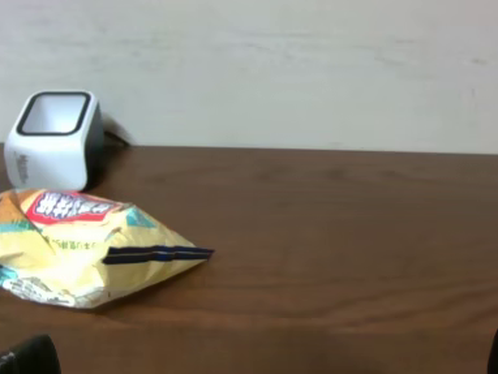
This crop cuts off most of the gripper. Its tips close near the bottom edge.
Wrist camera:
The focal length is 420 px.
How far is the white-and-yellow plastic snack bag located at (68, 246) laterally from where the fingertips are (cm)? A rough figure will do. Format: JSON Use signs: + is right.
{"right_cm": -16}
